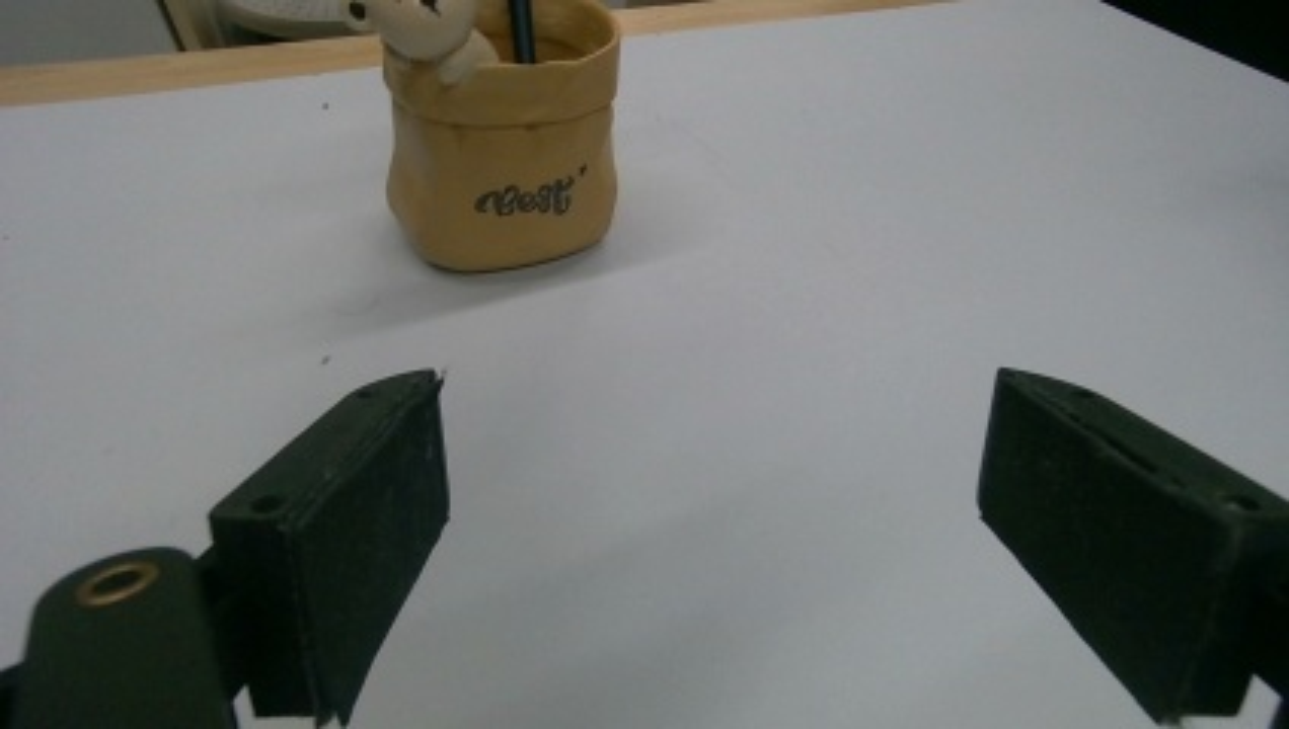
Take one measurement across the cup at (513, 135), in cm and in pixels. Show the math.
True size ≈ 7.1 cm
Edge pixels: (393, 135), (609, 135)
Size in the image = 609 - 393 = 216 px
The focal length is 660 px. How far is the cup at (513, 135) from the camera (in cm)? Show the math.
Depth = focal length · true size / size in the image = 660 · 7.1 / 216 = 21.7 cm
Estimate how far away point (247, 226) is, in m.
0.255
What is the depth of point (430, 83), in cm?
19.3
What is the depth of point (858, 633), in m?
0.167
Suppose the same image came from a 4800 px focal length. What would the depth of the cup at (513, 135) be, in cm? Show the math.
Depth = focal length · true size / size in the image = 4800 · 7.1 / 216 = 157.8 cm
